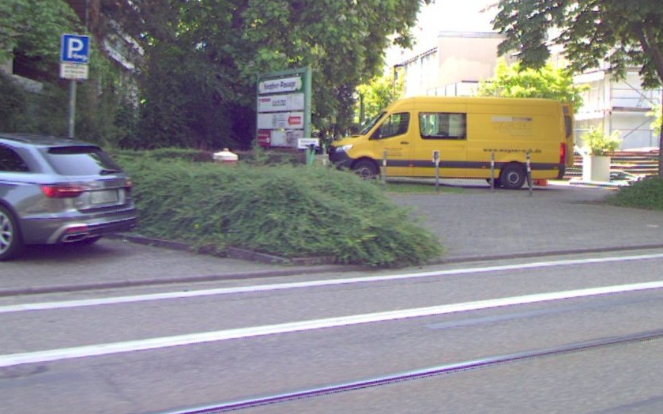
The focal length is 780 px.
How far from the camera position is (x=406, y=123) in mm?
22623

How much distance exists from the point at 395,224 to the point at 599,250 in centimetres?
326

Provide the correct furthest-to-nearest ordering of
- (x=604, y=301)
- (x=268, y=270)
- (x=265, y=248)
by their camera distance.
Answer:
(x=265, y=248) → (x=268, y=270) → (x=604, y=301)

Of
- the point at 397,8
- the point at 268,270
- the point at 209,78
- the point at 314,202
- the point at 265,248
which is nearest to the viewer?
the point at 268,270

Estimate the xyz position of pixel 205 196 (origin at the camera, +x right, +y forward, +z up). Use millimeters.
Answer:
(-1751, 10644, 142)

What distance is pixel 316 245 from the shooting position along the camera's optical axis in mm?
9717

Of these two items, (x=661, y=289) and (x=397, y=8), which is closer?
(x=661, y=289)

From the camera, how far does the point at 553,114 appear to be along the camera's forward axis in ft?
75.2

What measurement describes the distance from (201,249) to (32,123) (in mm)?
11522

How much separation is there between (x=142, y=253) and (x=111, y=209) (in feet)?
2.16

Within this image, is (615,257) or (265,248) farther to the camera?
(615,257)

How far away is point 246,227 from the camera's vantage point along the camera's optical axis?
996cm

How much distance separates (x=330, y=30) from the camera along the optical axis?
23159 mm

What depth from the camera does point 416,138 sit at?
22672mm

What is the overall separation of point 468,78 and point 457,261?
3607 cm

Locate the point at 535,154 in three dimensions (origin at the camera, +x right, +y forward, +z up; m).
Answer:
(5.90, 22.98, 1.50)

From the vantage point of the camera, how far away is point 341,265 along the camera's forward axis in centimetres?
963

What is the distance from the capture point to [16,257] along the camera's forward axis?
347 inches

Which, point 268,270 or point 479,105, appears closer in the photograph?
point 268,270

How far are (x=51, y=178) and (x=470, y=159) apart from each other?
16.0 metres

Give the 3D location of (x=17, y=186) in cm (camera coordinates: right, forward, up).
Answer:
(-356, 864, 22)

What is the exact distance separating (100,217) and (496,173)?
15.7m

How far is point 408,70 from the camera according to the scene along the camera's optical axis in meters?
60.4
